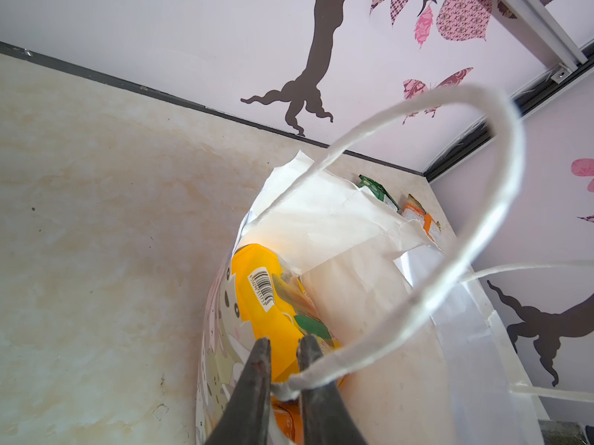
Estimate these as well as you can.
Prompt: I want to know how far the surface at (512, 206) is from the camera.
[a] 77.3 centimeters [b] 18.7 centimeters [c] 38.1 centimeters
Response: [a] 77.3 centimeters

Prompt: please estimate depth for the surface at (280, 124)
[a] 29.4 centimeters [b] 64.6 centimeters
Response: [b] 64.6 centimeters

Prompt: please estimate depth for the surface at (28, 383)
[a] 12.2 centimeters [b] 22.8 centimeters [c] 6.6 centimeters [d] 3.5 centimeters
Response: [b] 22.8 centimeters

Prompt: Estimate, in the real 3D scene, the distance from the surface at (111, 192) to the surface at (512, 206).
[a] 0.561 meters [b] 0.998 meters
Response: [b] 0.998 meters

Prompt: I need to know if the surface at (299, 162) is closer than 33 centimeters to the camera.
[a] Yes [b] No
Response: [a] Yes

